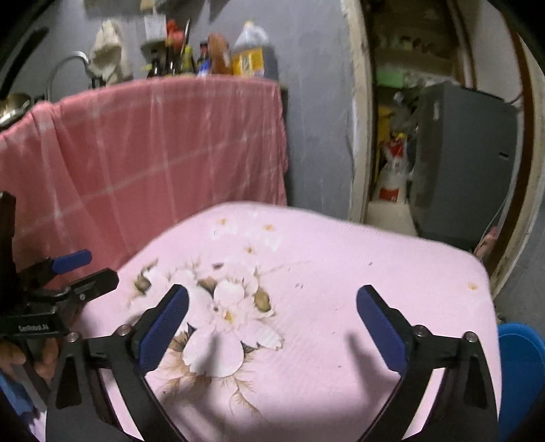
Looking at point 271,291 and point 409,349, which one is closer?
point 409,349

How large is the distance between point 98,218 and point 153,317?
0.777 ft

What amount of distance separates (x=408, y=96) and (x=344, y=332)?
160.0 cm

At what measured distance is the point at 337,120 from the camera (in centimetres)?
55.0

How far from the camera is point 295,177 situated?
28.14 inches

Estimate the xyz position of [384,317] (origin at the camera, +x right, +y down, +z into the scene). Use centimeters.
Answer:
(5.0, 3.9, 7.5)

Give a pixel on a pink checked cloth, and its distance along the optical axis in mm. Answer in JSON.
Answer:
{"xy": [153, 163], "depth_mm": 274}

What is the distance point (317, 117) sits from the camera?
1.873 ft

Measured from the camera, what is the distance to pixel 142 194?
27.4 centimetres

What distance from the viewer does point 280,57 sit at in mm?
505

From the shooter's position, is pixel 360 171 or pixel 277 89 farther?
pixel 360 171

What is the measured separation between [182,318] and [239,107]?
43.2 centimetres

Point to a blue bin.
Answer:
(521,367)

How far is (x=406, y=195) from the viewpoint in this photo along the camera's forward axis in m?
1.321

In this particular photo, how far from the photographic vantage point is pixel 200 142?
13.50 inches

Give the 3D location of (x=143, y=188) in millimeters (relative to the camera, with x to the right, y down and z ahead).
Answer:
(-191, -58, 272)

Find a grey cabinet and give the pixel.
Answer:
(463, 163)

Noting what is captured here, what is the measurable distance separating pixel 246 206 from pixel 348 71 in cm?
50.6

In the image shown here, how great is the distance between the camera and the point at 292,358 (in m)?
0.129

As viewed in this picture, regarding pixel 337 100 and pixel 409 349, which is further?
pixel 337 100
